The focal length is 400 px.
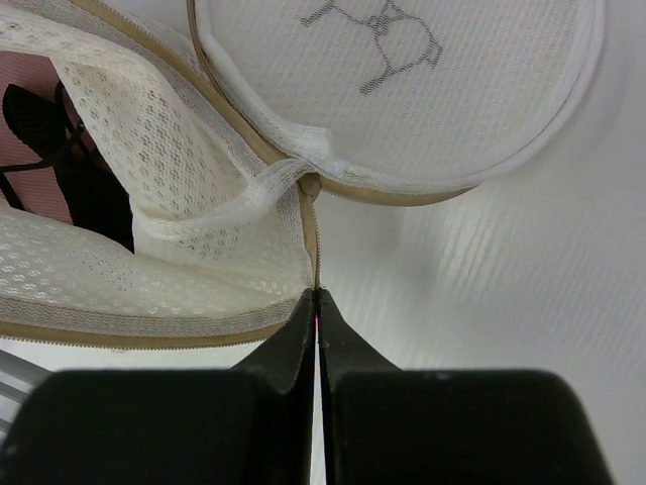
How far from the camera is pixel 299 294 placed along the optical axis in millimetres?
161

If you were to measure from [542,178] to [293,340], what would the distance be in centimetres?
14.2

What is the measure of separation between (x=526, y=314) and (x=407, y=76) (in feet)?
0.41

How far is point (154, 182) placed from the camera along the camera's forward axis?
0.501 ft

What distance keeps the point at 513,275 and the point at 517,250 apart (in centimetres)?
1.2

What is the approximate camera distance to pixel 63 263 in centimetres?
14.5

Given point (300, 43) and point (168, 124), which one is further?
point (300, 43)

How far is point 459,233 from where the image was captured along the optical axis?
0.613 ft

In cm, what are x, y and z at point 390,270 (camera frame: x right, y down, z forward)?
(3.5, 1.3, 19.8)

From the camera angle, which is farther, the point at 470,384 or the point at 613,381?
the point at 613,381

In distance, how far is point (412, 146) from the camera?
0.581 ft

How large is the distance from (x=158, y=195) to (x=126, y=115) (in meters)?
0.03

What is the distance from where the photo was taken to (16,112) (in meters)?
0.20

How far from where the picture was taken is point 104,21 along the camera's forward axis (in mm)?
162

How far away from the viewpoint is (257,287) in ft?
0.54

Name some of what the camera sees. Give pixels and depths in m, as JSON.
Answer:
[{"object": "bra drawing", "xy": [380, 80], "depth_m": 0.178}]

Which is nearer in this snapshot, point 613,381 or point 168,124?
point 168,124

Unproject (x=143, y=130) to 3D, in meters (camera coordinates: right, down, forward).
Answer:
(-0.068, -0.043, 0.150)
